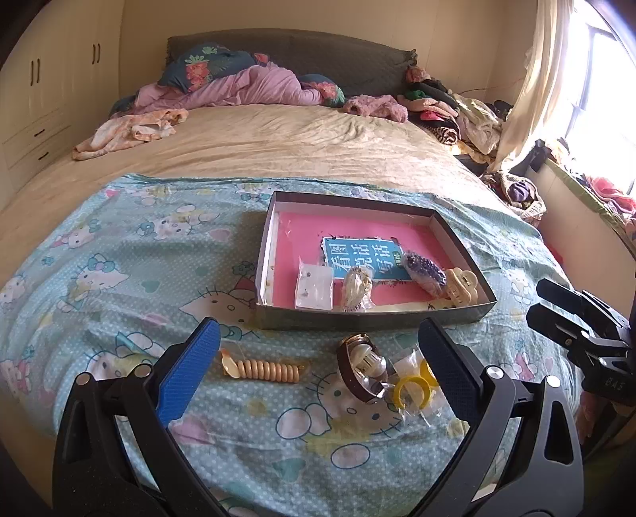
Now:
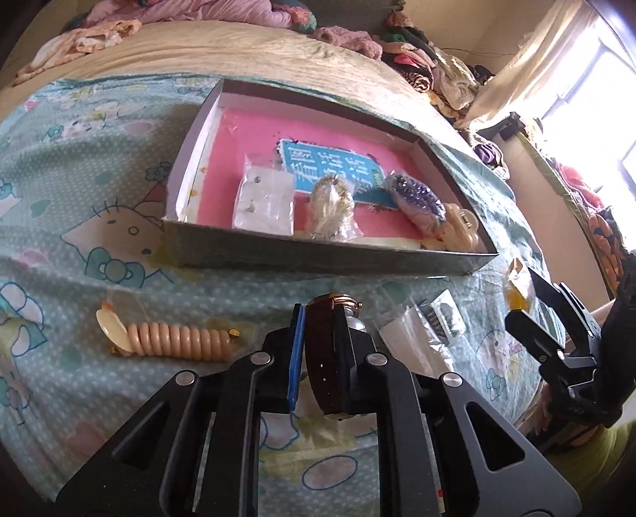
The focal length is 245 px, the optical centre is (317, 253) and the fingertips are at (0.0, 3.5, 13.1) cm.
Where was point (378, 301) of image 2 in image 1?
[390, 348]
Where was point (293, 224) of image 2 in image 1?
[332, 302]
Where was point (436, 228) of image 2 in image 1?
[440, 291]
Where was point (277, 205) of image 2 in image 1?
[321, 290]
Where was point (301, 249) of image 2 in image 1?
[338, 318]
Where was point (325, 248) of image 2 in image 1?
[353, 317]
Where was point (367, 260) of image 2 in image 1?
[381, 322]
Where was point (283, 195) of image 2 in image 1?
[325, 283]
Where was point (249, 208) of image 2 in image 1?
[304, 294]
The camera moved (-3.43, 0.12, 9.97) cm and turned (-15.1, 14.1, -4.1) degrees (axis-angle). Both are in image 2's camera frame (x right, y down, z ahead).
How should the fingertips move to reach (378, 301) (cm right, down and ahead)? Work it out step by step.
Match in image 1: (390, 348)
Lens distortion: too large to triangulate
Depth by eye ≈ 17.6 cm
Right of the camera = (x - centre x) * depth / focal length = (378 - 317) * 17.6 / 245 = 4.4 cm
Down from the camera = (y - centre y) * depth / focal length = (301 - 253) * 17.6 / 245 = 3.4 cm
Offset = (right, down, depth) - fingertips = (4.4, 3.4, 17.6) - (0.0, 3.5, 13.1) = (4.4, -0.1, 4.5) cm
Between the fingers? no
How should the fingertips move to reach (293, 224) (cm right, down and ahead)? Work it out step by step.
Match in image 1: (332, 302)
Lens distortion: small
With the camera's turn undone = (332, 302) rotated by (15.1, -14.1, 4.1) degrees = (270, 236)
Parallax in x = 270 - 293 = -23 px
Pixels from centre = 270 - 317 = -47 px
Depth = (focal length * move right - pixels from centre * move ahead) / parallax = (245 * (-3.43) - (-47) * 9.97) / (-23) = (-840.35 - (-468.59)) / (-23) = -371.76 / (-23) = 16.2 cm
Right of the camera = (x - centre x) * depth / focal length = (293 - 317) * 16.2 / 245 = -1.6 cm
Down from the camera = (y - centre y) * depth / focal length = (224 - 253) * 16.2 / 245 = -1.9 cm
Offset = (right, down, depth) - fingertips = (-1.6, -1.9, 16.2) - (0.0, 3.5, 13.1) = (-1.6, -5.4, 3.1) cm
Between the fingers? no
